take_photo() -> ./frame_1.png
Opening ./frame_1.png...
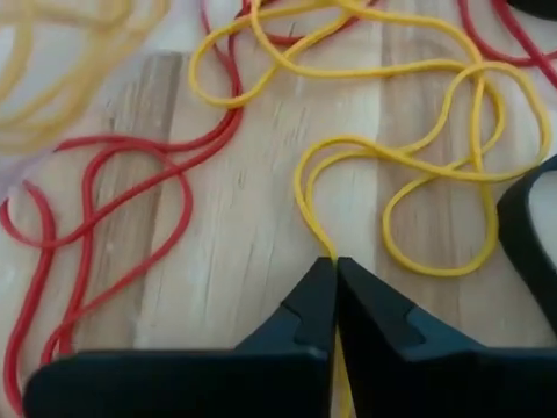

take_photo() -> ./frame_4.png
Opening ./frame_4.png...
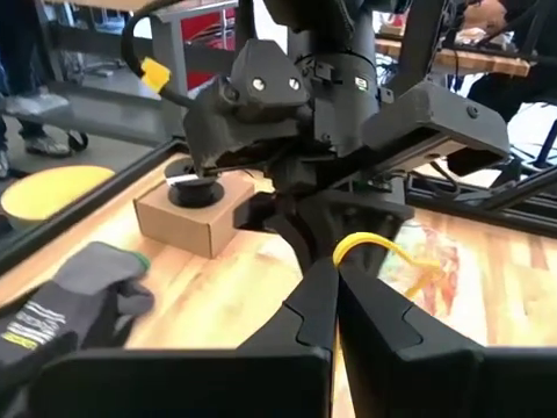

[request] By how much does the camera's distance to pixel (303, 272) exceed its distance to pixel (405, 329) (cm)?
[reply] Roughly 14.6 cm farther from the camera.
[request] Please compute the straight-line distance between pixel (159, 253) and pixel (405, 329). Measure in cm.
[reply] That's roughly 42.2 cm.
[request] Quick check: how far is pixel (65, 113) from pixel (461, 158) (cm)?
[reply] 220.3 cm or so.
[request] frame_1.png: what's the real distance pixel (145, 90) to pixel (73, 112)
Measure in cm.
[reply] ~2.5 cm
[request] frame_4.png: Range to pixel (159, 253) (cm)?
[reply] Close to 45.2 cm.
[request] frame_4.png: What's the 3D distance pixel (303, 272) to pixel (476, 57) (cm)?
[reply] I'd say 186.6 cm.
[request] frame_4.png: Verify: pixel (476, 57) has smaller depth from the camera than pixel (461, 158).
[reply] No.
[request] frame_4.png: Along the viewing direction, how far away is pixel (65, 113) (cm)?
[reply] About 197.6 cm from the camera.
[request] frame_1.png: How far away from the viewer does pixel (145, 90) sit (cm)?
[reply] It's about 12.9 cm away.
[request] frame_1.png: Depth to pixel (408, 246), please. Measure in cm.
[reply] 11.0 cm or so.
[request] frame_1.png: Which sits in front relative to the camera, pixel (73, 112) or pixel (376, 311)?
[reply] Pixel (376, 311), by the look of it.
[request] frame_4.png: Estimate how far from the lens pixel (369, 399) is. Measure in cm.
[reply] 7.1 cm.
